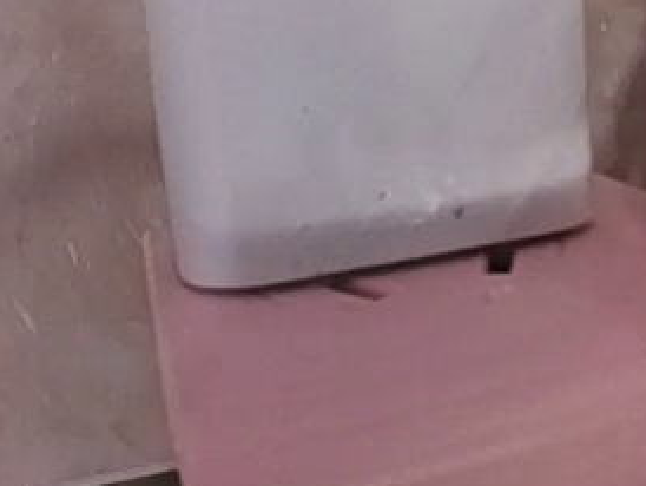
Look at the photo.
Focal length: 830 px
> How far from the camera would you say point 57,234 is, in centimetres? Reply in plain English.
The z-distance from the camera to point 57,234 is 14.4 cm.
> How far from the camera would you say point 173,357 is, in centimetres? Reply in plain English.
The z-distance from the camera to point 173,357 is 7.3 cm.
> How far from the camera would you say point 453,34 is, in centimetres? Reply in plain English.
The z-distance from the camera to point 453,34 is 7.4 cm.
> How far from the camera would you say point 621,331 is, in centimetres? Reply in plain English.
The z-distance from the camera to point 621,331 is 6.8 cm.
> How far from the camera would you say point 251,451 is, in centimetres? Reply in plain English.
The z-distance from the camera to point 251,451 is 6.3 cm.
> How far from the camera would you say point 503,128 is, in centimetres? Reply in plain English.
The z-distance from the camera to point 503,128 is 7.7 cm.
